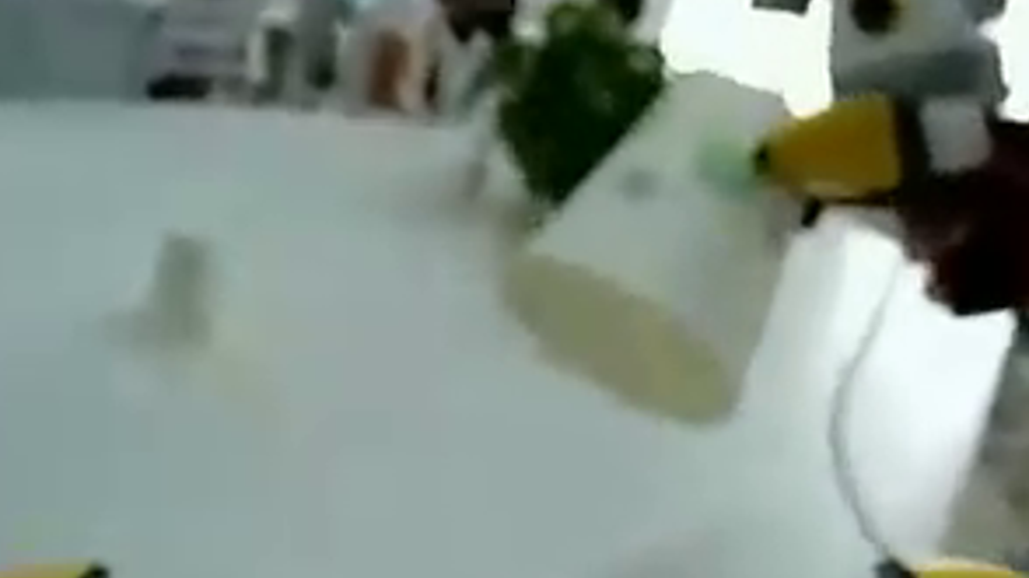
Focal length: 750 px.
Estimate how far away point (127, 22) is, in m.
1.099
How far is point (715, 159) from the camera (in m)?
0.187
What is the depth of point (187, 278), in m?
0.486
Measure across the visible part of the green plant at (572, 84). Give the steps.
Physical span ≈ 21.2 cm
Edge pixels: (512, 151), (622, 29)
Span in the image = √((622 - 512)² + (151 - 29)²) = 164 px
